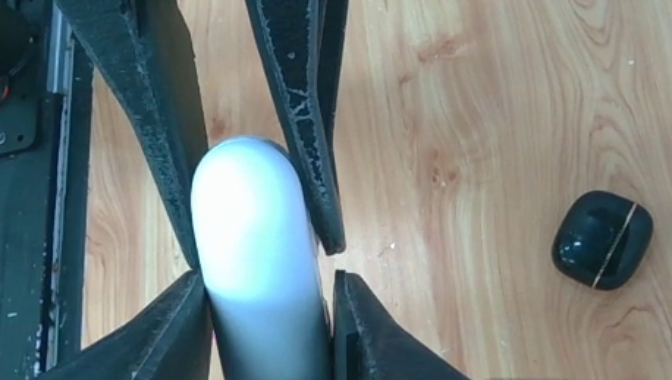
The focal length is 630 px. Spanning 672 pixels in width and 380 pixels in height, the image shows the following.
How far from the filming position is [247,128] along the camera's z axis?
465mm

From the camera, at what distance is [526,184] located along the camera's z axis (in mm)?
397

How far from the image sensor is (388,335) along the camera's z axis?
0.102 metres

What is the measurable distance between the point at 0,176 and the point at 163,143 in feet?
1.505

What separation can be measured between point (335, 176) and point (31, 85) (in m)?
0.468

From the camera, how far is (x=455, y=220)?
402 mm

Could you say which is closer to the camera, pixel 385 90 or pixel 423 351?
pixel 423 351

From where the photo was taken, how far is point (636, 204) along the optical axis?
0.356m

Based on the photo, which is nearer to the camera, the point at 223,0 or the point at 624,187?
the point at 624,187

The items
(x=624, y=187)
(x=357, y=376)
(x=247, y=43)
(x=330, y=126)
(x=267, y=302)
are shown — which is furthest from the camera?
(x=247, y=43)

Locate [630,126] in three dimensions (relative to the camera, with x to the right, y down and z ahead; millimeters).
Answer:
(175, -37, 391)

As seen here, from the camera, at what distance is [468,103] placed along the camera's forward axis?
0.424 m

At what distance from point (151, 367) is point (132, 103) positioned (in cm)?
6.1

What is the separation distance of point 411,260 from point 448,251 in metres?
0.023

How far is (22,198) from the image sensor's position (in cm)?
50.3

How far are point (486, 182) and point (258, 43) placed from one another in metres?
0.301

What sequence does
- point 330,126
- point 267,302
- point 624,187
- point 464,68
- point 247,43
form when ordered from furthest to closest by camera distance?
point 247,43
point 464,68
point 624,187
point 330,126
point 267,302

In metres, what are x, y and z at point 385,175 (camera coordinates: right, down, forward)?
(0.032, -0.009, 0.425)

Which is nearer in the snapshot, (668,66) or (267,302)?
(267,302)

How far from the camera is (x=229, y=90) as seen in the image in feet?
1.577

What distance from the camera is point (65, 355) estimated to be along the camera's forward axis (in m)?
0.451

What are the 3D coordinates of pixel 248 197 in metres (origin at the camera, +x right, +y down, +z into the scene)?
(-0.017, 0.001, 0.122)

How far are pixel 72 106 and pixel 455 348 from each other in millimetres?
368
